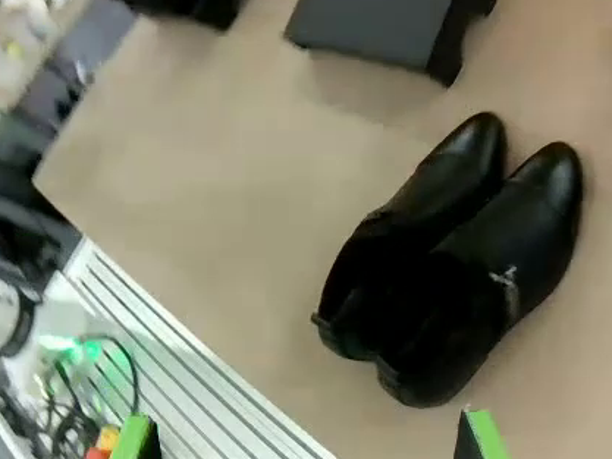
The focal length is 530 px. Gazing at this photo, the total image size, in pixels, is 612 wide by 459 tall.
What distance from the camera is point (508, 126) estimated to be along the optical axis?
0.511 metres

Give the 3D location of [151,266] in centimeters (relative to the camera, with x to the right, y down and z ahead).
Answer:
(-20.4, 4.7, 68.4)

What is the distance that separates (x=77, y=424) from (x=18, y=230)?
5.365 ft

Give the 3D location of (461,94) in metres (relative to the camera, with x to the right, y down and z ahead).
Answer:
(0.169, -0.149, 0.552)

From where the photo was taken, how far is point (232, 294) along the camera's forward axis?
1.972 ft

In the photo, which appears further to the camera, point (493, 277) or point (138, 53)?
point (138, 53)

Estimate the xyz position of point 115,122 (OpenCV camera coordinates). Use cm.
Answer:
(-32.7, -19.0, 87.0)

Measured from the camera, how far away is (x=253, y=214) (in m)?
0.631

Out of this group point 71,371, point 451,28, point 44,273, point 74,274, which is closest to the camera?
point 451,28

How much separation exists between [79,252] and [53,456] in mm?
415

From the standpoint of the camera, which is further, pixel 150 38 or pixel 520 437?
pixel 150 38

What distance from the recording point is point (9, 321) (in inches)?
30.68

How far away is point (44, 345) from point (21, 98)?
1149 millimetres

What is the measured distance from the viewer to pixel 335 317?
0.423 m

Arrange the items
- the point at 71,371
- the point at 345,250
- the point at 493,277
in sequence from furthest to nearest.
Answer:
the point at 71,371 → the point at 345,250 → the point at 493,277

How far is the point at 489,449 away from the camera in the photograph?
0.360 feet

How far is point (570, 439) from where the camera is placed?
1.237 feet

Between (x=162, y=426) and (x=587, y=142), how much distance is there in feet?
2.267

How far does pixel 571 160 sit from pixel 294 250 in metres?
0.304

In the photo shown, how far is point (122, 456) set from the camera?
0.113 metres

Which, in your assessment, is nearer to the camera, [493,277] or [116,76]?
[493,277]

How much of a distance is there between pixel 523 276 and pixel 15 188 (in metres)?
1.963

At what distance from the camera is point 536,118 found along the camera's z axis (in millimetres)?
499
